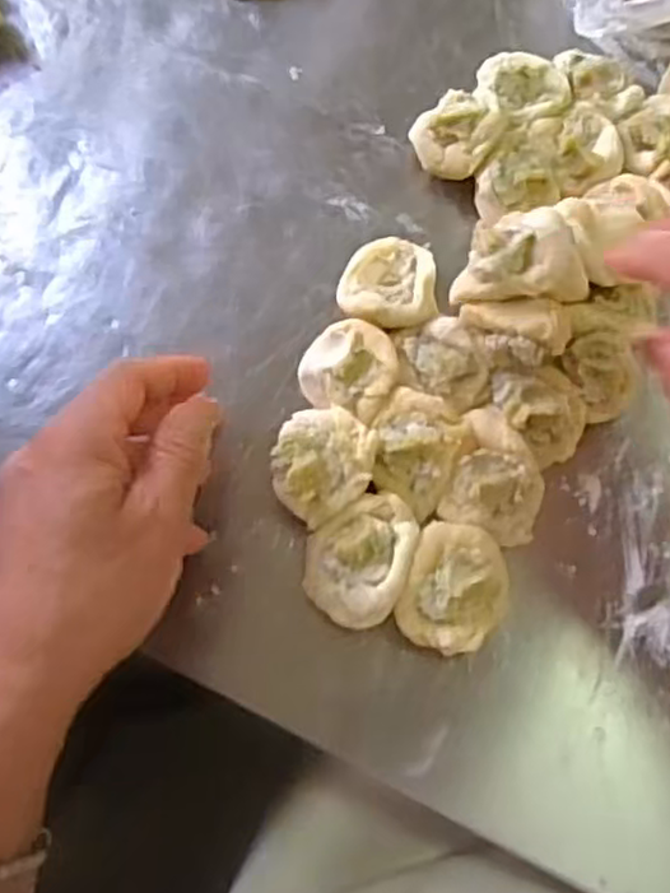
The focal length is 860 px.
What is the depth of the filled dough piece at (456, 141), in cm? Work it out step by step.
Opposite edges: (482, 95), (428, 173)
Actual size: about 5.1 cm
Apparent size = sqrt((482 - 428)^2 + (173 - 95)^2) = 95 px
Distance from the camera = focal length * actual size / apparent size = 860 * 5.1 / 95 = 46.2 cm
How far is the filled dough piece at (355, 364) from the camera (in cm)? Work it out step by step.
Opposite edges: (377, 327), (318, 408)
Actual size: about 4.9 cm
Apparent size = sqrt((377 - 318)^2 + (408 - 327)^2) = 100 px
Distance from the camera = focal length * actual size / apparent size = 860 * 4.9 / 100 = 42.1 cm
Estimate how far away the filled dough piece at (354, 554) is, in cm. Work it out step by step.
Opposite edges: (362, 496), (362, 631)
Actual size: about 6.0 cm
Apparent size = 631 - 496 = 135 px
Distance from the camera = focal length * actual size / apparent size = 860 * 6.0 / 135 = 38.2 cm
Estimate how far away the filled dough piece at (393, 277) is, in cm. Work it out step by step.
Opposite edges: (337, 283), (435, 283)
Actual size: about 4.9 cm
Apparent size = 435 - 337 = 98 px
Distance from the camera = focal length * actual size / apparent size = 860 * 4.9 / 98 = 43.0 cm
